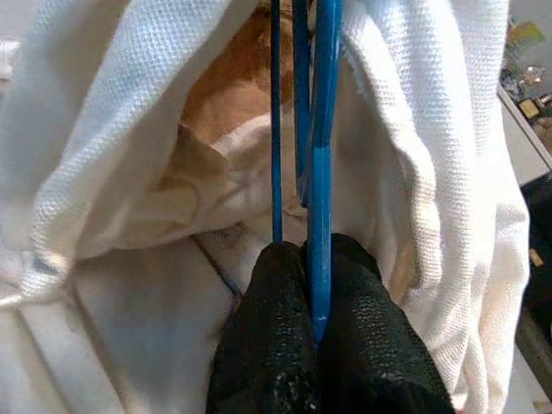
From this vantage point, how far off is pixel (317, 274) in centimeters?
7.2
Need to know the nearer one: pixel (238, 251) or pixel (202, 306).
pixel (202, 306)
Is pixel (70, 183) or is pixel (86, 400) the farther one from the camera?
pixel (86, 400)
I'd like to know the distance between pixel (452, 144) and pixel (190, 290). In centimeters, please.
17.0
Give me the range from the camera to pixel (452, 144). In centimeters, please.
7.8
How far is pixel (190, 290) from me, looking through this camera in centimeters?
21.5
